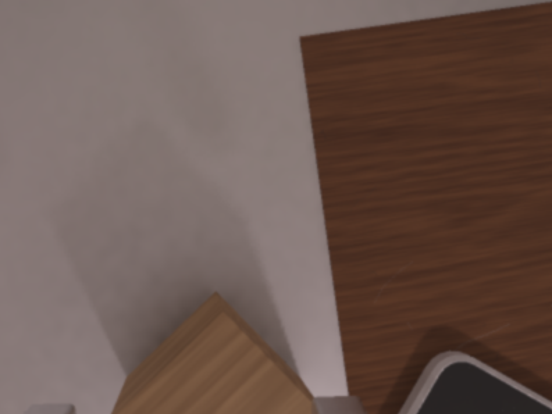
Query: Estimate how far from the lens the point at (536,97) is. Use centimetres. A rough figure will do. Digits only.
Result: 20
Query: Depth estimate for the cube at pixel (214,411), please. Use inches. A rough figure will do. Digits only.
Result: 5
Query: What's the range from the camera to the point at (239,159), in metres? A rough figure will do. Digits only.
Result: 0.18
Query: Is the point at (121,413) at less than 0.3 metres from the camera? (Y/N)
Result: Y.
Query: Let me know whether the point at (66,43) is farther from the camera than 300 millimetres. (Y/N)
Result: N.
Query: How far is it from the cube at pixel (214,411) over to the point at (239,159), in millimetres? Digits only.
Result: 84
